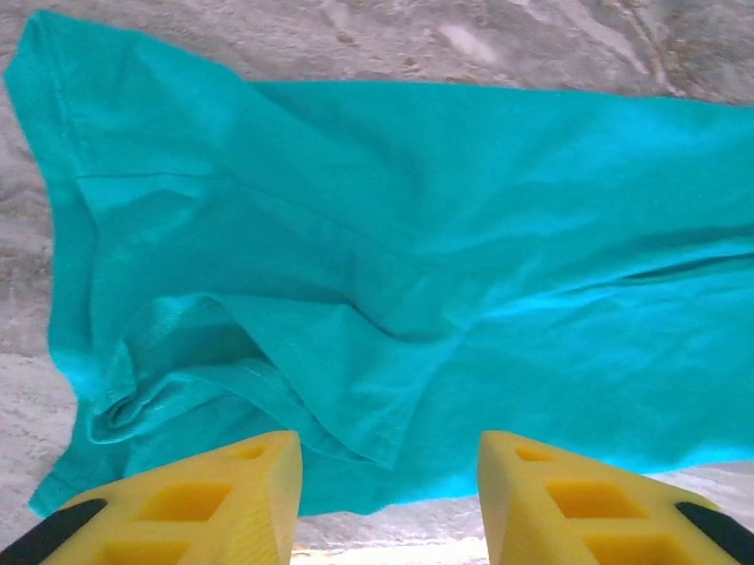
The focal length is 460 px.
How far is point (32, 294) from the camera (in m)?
0.206
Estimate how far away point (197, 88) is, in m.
0.191
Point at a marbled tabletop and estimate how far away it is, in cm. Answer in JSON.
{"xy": [354, 25], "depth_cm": 23.1}
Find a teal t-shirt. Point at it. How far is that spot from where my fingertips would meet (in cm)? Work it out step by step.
Where the fingertips would meet: pixel (389, 456), depth ~ 9.3 cm
Teal t-shirt: pixel (448, 258), depth ~ 19.4 cm
Ahead = object depth - fingertip depth = 19.4 - 9.3 = 10.1 cm
Right of the fingertips ~ 2.6 cm
Down from the fingertips ~ -4.5 cm
Distance = sqrt(ahead**2 + right**2 + down**2) = sqrt(10.1**2 + 2.6**2 + (-4.5)**2) = 11.4 cm
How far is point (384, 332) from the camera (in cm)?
18.7
